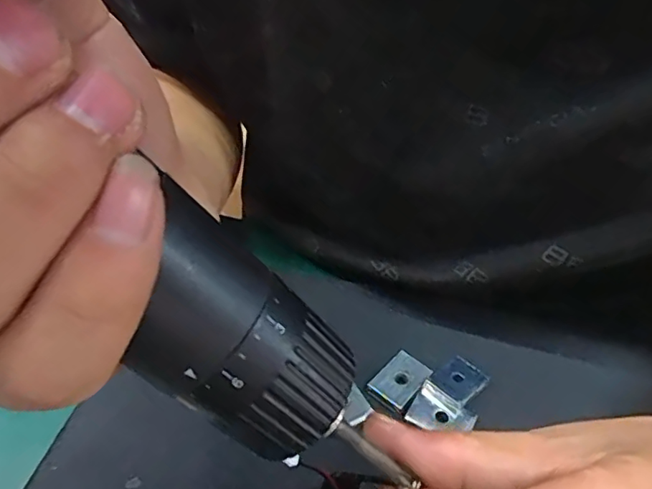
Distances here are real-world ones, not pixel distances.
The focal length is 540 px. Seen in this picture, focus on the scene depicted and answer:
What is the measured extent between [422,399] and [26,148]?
0.214 meters

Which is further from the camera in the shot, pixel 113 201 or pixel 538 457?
pixel 538 457

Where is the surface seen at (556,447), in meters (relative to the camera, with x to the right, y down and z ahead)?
(0.065, 0.057, 0.154)

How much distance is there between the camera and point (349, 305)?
296 mm

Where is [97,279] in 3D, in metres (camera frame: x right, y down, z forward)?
(-0.035, 0.005, 0.082)

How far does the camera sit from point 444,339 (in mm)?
286

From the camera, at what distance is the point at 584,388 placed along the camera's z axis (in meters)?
0.275

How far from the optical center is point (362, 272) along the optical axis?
0.304 meters

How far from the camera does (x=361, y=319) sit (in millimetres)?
293

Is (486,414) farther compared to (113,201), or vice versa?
(486,414)

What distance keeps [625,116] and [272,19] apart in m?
0.143

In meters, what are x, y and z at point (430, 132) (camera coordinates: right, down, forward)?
(0.044, -0.048, 0.232)

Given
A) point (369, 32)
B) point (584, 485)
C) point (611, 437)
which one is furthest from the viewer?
point (369, 32)

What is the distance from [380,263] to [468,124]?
0.304 ft

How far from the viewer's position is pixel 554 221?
23.4 centimetres

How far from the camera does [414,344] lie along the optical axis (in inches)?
11.18

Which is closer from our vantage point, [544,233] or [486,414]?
[544,233]

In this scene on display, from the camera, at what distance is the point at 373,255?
28.9cm

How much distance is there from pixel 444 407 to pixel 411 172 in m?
0.108

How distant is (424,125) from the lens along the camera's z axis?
0.757 feet

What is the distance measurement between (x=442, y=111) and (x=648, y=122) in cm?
7.4

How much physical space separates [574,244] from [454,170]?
0.061 metres

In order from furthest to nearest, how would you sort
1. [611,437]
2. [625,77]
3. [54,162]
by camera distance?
[625,77]
[611,437]
[54,162]
